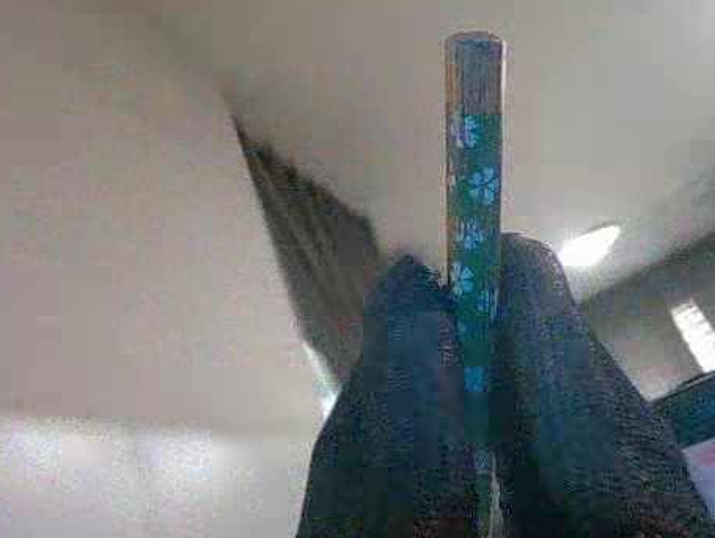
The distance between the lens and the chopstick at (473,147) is 78 millimetres.
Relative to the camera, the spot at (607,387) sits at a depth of 63 millimetres.
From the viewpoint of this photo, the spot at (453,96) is 80 millimetres away.
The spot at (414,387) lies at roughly 68 millimetres from the camera.
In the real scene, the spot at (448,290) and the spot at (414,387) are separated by 21 millimetres, point to point.
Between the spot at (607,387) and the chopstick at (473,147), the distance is 33 millimetres.
